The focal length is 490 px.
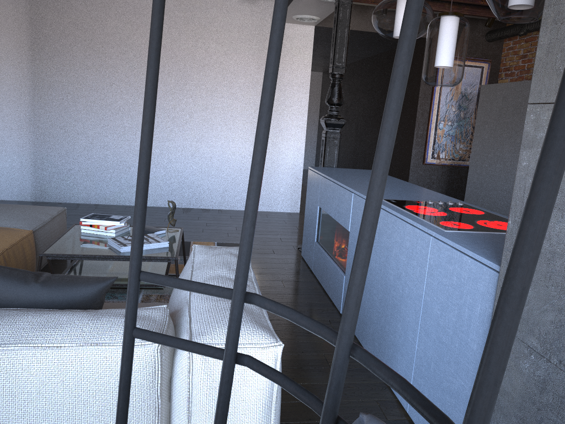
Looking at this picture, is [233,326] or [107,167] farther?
[107,167]

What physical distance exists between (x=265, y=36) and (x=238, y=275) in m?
6.14

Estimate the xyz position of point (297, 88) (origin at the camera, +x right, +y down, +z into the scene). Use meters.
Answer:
(0.19, -1.63, 6.32)

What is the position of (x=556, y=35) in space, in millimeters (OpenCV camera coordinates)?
(738, -484, 1315)

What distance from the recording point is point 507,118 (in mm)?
5312

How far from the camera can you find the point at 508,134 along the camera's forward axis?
5273 millimetres

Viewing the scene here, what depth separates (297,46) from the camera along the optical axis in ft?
20.4

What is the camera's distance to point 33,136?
5.95 metres

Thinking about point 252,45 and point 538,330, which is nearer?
point 538,330

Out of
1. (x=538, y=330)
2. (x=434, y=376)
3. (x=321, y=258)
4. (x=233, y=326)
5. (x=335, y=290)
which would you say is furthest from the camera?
(x=321, y=258)

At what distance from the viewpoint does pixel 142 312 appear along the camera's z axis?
146cm

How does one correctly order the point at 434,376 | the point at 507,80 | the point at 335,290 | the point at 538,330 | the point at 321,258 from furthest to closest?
the point at 507,80
the point at 321,258
the point at 335,290
the point at 434,376
the point at 538,330

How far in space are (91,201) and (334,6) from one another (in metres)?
3.75

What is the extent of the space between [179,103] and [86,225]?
325 centimetres

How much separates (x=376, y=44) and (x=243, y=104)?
242cm

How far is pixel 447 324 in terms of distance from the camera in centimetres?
185

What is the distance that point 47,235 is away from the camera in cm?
372

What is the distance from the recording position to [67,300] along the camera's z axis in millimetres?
1540

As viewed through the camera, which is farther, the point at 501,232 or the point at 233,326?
the point at 501,232

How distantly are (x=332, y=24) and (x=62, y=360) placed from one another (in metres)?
5.83

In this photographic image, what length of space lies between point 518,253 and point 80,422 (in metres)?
1.32

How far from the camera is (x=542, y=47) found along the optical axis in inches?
53.9

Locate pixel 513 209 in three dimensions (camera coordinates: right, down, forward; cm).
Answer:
(69, -2, 147)
